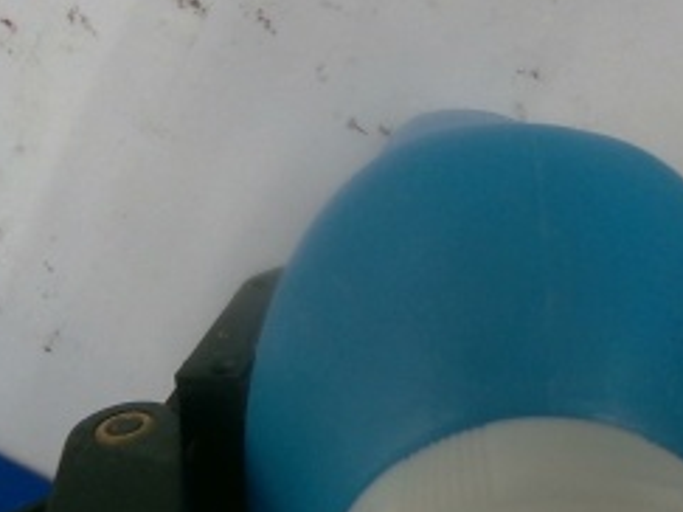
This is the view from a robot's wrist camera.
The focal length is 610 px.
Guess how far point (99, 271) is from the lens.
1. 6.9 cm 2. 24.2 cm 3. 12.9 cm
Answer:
2
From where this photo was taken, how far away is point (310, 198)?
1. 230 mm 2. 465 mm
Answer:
1
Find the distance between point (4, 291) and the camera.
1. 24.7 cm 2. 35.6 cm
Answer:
1
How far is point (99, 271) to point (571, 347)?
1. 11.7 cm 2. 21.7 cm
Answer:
2
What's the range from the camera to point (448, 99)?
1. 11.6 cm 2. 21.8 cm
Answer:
2
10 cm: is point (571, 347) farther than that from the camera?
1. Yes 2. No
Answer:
2
